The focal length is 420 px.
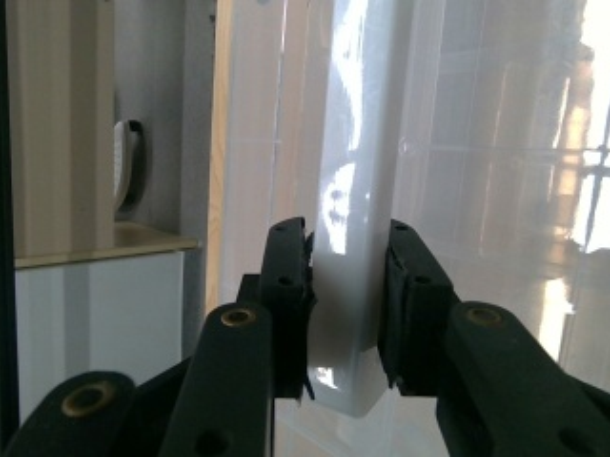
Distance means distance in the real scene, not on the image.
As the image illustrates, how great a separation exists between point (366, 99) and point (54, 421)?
78 millimetres

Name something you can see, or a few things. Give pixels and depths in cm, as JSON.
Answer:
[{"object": "box", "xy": [509, 191], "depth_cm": 21.4}]

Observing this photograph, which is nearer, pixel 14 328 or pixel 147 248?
pixel 14 328

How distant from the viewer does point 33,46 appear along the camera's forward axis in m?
1.14

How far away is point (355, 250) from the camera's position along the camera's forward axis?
91mm

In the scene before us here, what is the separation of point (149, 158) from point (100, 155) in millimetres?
516

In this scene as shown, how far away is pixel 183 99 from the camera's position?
1595mm

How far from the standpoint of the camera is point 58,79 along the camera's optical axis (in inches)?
46.71

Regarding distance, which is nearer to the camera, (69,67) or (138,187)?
(69,67)

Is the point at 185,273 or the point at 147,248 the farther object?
the point at 185,273

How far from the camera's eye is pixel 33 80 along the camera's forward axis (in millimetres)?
1145

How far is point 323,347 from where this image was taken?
0.10 m

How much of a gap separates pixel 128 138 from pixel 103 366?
982 mm

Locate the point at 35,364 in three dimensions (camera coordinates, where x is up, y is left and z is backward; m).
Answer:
(-0.409, 0.810, -1.216)

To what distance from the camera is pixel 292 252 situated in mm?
98

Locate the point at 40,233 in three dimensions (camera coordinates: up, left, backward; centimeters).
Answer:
(-1.4, 78.4, -120.5)

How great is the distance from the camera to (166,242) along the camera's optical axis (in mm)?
1507

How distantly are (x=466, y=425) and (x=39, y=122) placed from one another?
1.40m
